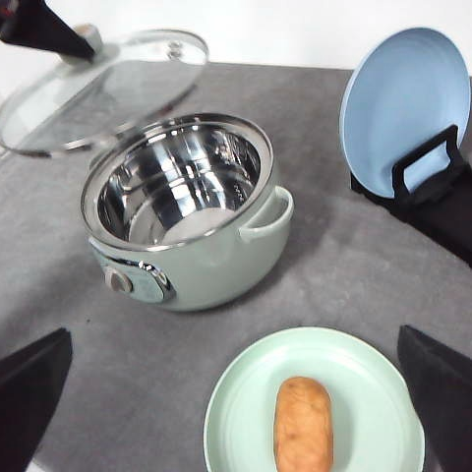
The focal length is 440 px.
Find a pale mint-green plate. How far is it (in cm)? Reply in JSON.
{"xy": [241, 407], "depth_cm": 45.3}
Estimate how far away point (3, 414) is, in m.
0.088
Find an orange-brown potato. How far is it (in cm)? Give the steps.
Position in the image: (304, 426)
Opposite edges: (274, 423), (331, 423)
Size in pixels = 331 - 274 = 57 px
Actual size ≈ 4.9 cm
Distance from the camera = focal length · actual size / size in pixels = 440 · 4.9 / 57 = 37.8 cm
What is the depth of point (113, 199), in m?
0.568
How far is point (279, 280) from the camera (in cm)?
55.6
